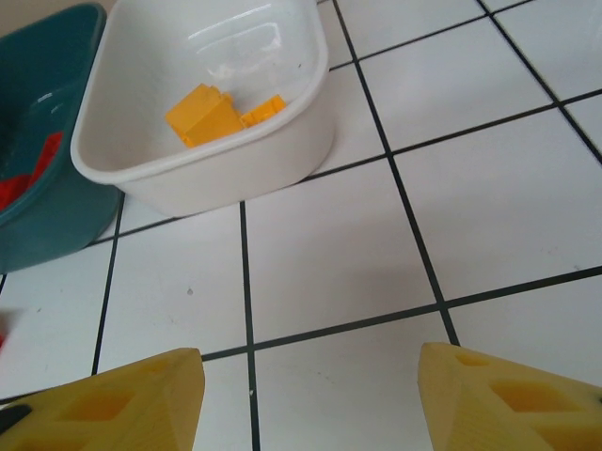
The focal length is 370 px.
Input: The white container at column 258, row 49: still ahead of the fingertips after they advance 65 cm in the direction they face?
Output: Nope.
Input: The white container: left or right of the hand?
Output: left
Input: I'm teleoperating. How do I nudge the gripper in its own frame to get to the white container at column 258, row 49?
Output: Left 4.1 cm / up 6.9 cm / forward 29.4 cm.
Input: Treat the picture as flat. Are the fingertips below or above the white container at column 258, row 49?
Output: Below.
